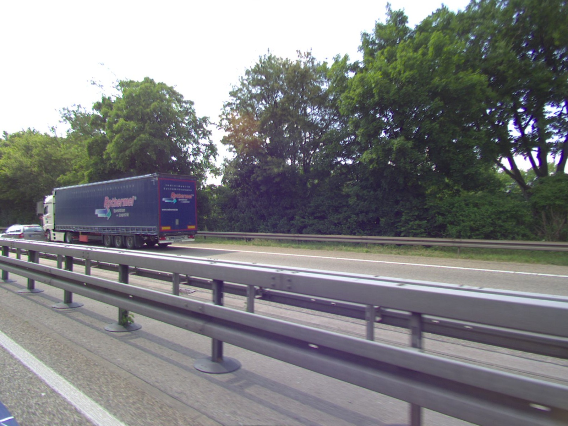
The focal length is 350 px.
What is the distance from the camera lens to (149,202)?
18169 millimetres

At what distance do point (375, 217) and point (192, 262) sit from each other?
1037 cm

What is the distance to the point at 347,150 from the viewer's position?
68.6ft

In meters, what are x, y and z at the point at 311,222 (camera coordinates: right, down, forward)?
(1.65, 0.56, 22.03)

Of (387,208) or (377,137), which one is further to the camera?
(387,208)

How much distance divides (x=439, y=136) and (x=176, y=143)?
26.2m

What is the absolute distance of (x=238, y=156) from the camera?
22.7 m

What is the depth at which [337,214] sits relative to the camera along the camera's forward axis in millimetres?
21443

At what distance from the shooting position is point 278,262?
45.0 feet

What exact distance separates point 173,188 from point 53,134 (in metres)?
38.7

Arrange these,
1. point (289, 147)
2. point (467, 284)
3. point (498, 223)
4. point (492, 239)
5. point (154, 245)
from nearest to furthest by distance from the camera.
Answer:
1. point (467, 284)
2. point (492, 239)
3. point (498, 223)
4. point (154, 245)
5. point (289, 147)

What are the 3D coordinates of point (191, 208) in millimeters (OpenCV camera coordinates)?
(-4639, -205, 17374)

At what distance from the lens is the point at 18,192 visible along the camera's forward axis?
4533 centimetres

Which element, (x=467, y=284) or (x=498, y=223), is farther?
(x=498, y=223)

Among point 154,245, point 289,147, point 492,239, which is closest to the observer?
point 492,239

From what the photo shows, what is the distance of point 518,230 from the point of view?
51.8ft

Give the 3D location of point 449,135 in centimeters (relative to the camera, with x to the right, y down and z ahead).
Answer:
(767, -352, 1710)

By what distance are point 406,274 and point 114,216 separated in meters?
16.8

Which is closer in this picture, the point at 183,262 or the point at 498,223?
the point at 183,262

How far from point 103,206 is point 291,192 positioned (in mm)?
11824

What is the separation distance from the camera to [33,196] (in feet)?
138

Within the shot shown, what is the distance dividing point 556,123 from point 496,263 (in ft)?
25.7

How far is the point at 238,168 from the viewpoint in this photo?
23944 mm
